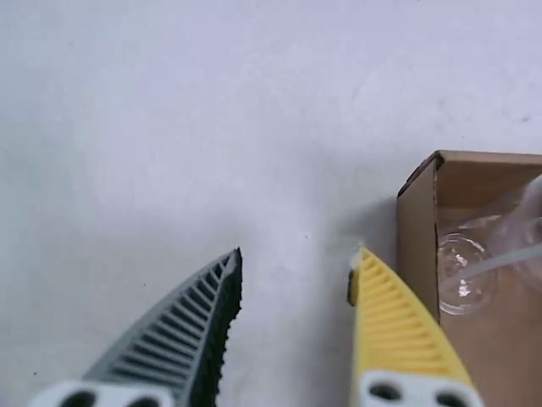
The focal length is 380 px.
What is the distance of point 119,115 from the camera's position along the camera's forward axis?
212 mm

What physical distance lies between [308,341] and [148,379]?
0.386ft

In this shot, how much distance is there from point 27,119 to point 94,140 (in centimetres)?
4.0

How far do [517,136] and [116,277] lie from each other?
22.6cm

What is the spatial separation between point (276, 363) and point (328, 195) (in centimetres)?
8.6

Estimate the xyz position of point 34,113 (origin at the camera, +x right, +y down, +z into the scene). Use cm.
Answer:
(-12.5, -4.7, 21.2)

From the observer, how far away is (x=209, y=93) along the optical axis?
0.708ft

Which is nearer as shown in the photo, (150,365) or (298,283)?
(150,365)

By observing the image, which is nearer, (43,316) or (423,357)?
(423,357)

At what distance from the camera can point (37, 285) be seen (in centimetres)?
19.2

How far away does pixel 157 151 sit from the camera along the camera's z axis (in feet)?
0.679

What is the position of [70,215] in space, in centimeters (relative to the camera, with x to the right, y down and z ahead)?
(-9.9, 0.8, 19.9)

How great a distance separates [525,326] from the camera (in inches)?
7.44

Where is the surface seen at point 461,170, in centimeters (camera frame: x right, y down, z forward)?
(7.7, -1.1, 15.0)

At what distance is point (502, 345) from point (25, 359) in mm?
230

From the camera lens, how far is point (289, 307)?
187mm

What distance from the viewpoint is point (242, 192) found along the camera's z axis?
20.1 centimetres

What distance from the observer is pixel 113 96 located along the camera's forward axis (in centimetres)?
21.5

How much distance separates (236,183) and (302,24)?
0.347ft

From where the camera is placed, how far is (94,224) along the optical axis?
0.197 metres

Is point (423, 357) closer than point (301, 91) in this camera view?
Yes
